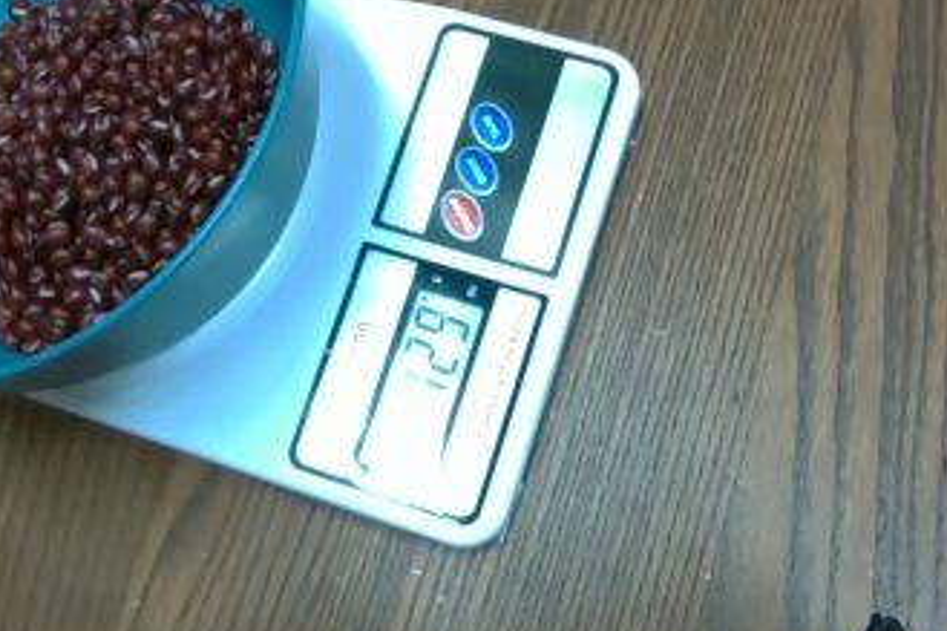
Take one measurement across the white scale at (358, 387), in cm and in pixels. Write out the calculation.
Actual span ≈ 15.0 cm
Opposite edges: (265, 480), (423, 7)
Apparent span = √((423 - 265)² + (480 - 7)²) = 499 px
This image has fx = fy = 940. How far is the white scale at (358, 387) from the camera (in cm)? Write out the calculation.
Depth = focal length · actual span / apparent span = 940 · 15.0 / 499 = 28.3 cm
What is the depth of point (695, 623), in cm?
25.0
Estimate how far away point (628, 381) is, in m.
0.269
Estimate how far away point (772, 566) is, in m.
0.249
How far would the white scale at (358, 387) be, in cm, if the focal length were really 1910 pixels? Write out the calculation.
Depth = focal length · actual span / apparent span = 1910 · 15.0 / 499 = 57.4 cm
